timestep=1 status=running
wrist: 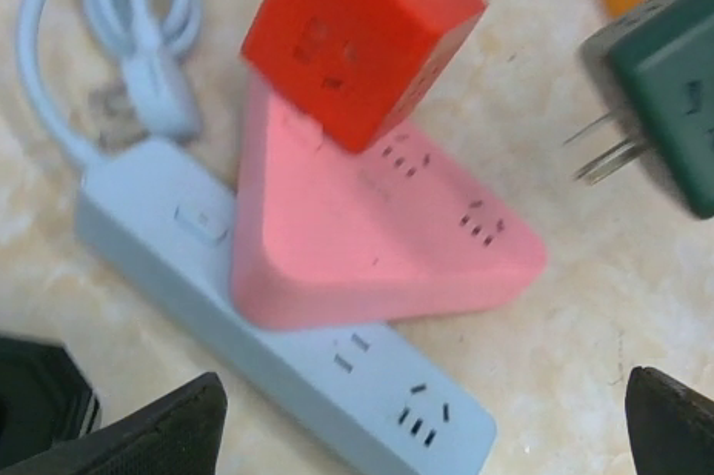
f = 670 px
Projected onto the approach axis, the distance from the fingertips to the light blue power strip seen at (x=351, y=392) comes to 0.044 m.
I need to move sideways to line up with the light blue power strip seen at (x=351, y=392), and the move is 0.027 m left.
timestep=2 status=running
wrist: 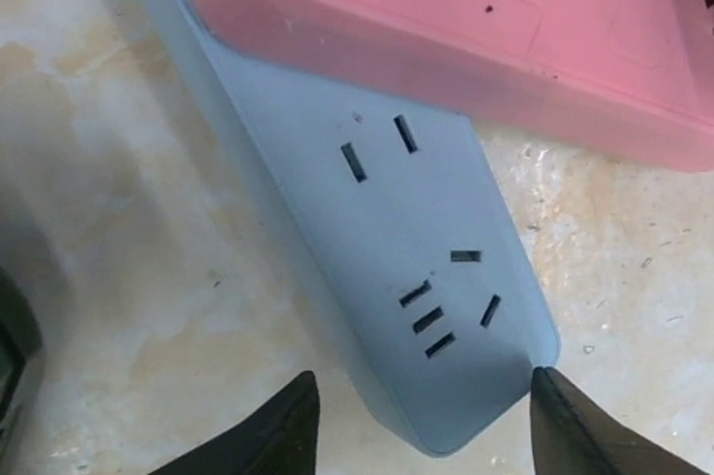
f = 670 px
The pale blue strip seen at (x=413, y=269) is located 0.029 m from the end effector's fingertips.
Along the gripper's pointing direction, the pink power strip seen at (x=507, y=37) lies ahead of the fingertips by 0.019 m.
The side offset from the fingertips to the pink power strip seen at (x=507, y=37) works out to 0.012 m right.
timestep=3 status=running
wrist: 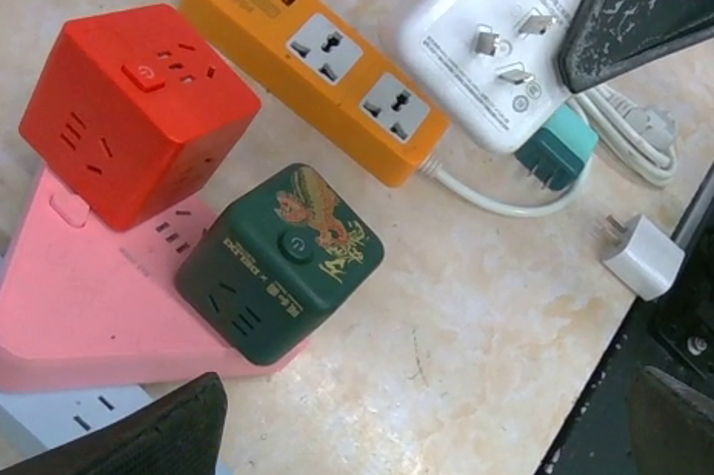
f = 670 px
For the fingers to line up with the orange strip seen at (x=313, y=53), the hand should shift 0.064 m left.
